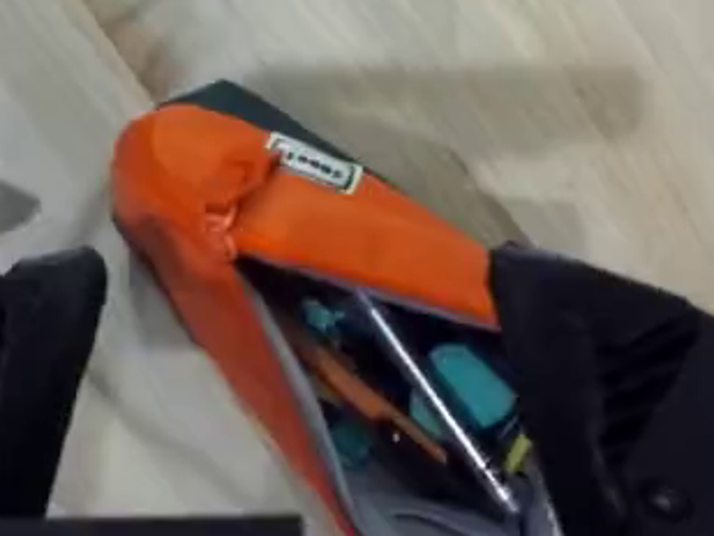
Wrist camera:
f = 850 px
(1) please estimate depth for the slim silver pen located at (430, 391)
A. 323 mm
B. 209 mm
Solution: A
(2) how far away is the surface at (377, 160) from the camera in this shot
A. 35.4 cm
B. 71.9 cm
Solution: A
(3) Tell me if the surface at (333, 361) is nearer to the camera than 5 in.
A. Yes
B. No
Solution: B
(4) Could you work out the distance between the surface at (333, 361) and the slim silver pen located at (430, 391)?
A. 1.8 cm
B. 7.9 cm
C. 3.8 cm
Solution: C
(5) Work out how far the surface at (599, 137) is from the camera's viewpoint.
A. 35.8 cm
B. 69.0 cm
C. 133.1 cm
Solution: A
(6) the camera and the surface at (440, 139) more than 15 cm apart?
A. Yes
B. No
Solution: A
